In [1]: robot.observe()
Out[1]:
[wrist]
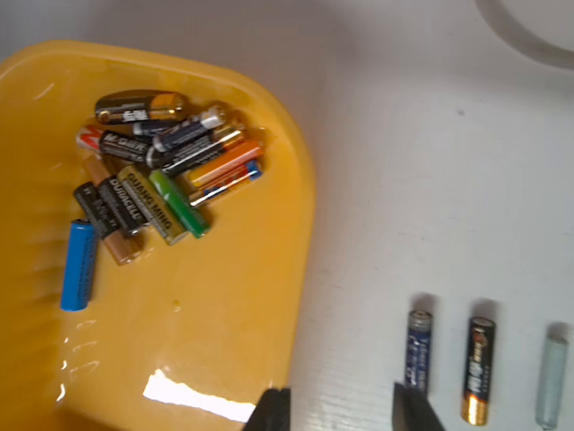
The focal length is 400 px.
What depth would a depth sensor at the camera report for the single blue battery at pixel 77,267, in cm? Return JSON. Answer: {"estimate_cm": 23.1}
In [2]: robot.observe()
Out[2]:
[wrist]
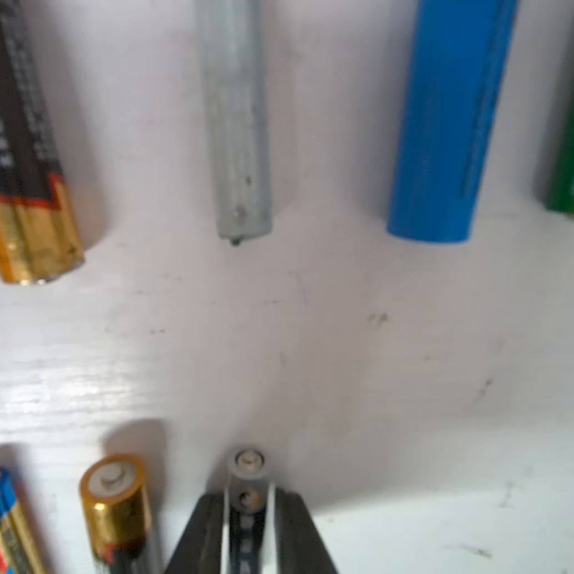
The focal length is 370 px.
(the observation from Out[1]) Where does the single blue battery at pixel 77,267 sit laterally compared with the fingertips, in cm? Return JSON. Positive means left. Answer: {"left_cm": 15.0}
